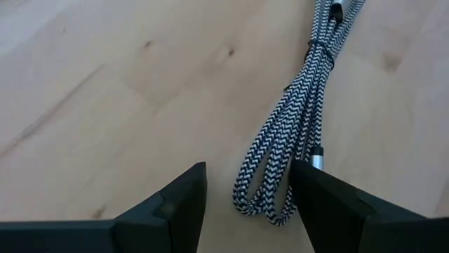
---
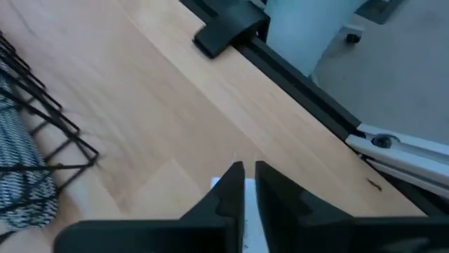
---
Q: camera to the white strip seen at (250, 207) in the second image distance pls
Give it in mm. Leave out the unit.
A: 128
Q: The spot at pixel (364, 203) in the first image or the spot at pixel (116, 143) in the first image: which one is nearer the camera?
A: spot at pixel (364, 203) in the first image
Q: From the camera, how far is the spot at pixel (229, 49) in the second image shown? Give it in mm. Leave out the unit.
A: 177
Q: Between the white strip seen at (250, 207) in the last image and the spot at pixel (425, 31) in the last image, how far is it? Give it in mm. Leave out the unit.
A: 1417
